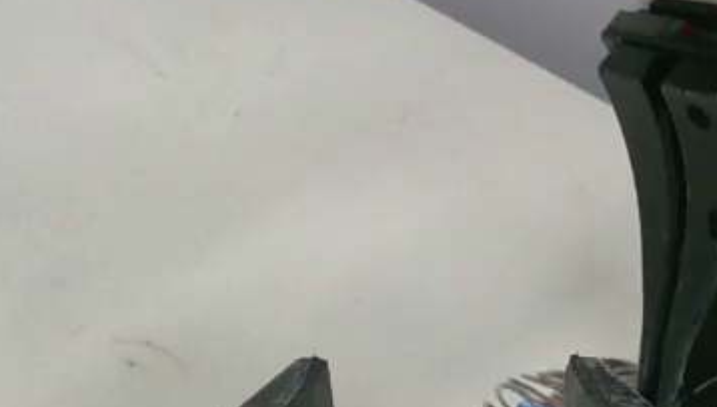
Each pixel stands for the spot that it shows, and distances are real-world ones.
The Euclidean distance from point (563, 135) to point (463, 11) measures 219 mm.
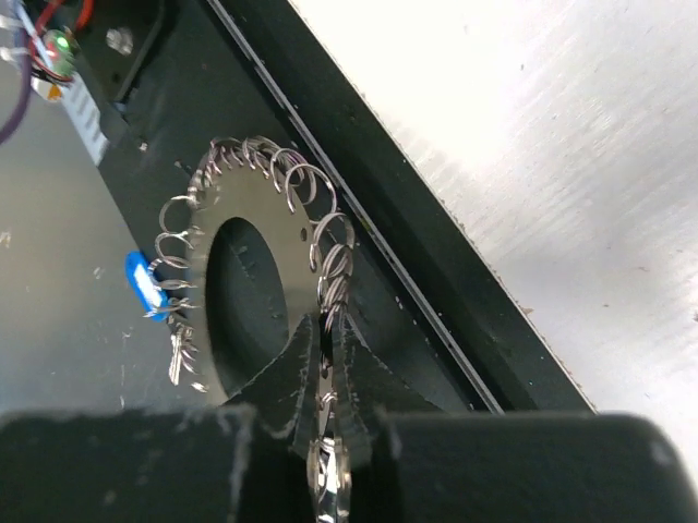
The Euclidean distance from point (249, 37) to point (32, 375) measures 346 mm.
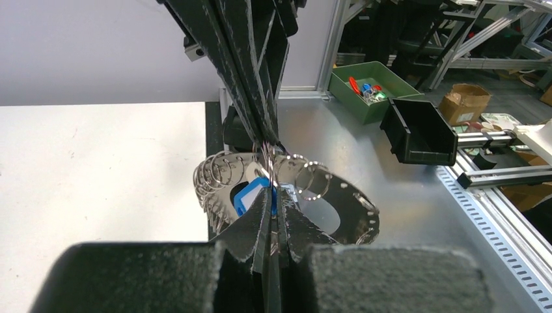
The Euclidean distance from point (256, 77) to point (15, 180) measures 586 mm.
